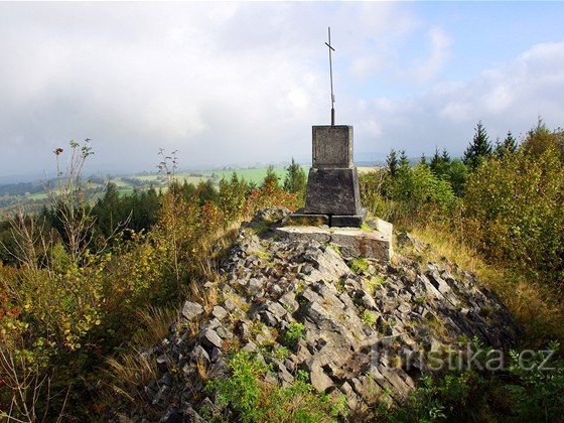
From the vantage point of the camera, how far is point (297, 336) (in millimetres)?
4736

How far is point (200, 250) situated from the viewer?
26.9 ft

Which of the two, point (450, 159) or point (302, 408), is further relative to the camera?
point (450, 159)

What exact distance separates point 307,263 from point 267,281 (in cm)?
83

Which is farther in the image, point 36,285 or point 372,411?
point 36,285

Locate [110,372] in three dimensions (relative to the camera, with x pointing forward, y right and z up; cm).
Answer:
(517, -219, -205)

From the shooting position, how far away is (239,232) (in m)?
7.82

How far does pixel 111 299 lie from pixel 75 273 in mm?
791

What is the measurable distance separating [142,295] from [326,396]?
424cm

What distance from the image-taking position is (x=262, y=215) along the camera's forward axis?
8.71 meters

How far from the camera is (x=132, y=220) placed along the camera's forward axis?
3964cm

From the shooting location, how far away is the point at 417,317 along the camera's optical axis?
576cm

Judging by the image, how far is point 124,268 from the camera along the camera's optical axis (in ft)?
26.4

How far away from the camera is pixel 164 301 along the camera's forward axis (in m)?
6.82

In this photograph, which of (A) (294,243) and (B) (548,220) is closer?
(A) (294,243)

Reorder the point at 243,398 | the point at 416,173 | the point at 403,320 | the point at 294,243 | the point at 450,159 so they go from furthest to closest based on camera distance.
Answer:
the point at 450,159 → the point at 416,173 → the point at 294,243 → the point at 403,320 → the point at 243,398

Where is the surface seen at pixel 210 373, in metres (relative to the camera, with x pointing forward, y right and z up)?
(4.15, -0.73, -1.66)

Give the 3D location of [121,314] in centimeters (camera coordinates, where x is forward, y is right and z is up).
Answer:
(674, -267, -171)

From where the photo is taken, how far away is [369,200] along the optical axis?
12.5m

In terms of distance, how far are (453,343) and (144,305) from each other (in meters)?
4.86

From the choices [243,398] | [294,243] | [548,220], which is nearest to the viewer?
[243,398]

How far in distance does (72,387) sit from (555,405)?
18.9 feet

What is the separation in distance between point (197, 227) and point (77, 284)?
544cm
